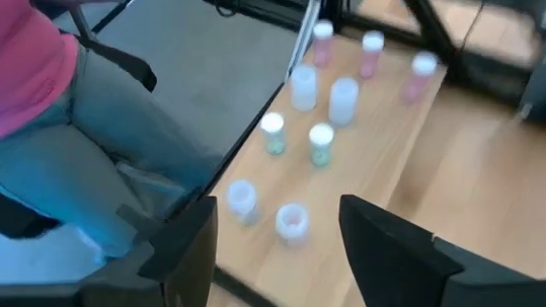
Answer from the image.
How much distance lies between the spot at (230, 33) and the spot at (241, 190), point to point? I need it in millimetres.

1769 millimetres

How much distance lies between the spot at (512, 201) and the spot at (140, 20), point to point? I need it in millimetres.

2298 millimetres

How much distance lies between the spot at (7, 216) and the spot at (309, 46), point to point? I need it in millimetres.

833 millimetres

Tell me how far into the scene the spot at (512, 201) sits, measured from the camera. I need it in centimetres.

41.8 centimetres

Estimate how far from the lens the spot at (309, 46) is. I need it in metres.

0.534 metres

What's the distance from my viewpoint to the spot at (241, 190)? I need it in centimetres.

35.4 centimetres

